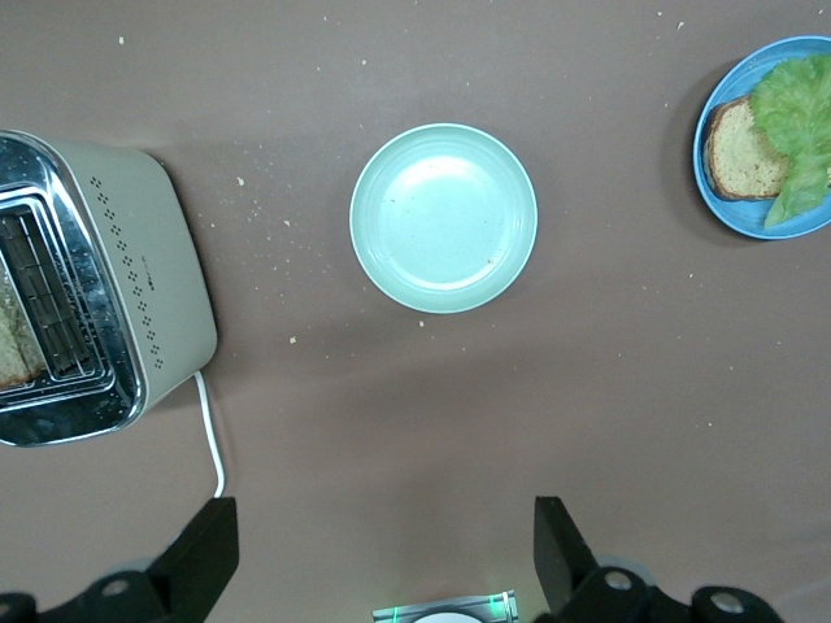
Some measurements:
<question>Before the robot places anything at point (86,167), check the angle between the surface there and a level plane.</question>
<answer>90°.</answer>
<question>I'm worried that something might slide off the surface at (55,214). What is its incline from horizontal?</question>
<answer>5°.</answer>
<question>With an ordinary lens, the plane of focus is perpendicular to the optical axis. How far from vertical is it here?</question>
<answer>77°.</answer>
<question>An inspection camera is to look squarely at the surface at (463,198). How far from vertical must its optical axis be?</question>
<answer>2°.</answer>
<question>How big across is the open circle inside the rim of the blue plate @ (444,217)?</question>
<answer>0.186 meters.</answer>
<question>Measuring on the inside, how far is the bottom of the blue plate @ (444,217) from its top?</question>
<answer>0.015 meters.</answer>
